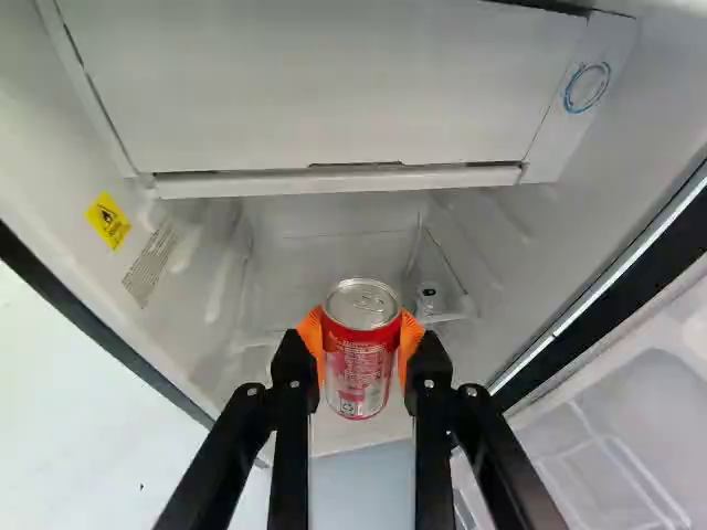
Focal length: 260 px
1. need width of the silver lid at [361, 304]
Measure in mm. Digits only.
51
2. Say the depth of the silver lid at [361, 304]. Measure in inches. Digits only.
7.2
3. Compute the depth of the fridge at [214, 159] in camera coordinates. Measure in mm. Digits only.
195
